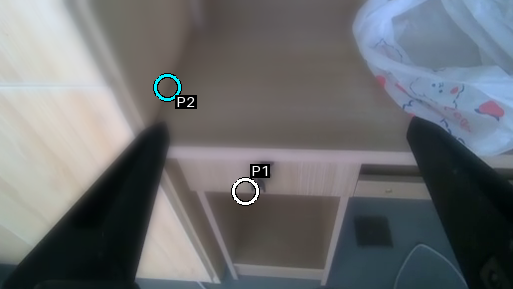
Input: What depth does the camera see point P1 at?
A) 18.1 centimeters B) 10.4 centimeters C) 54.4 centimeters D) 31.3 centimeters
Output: C) 54.4 centimeters
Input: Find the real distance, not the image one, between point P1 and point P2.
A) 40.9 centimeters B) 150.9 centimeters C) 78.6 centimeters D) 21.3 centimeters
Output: D) 21.3 centimeters
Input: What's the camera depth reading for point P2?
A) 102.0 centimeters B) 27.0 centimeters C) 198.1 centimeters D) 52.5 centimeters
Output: D) 52.5 centimeters
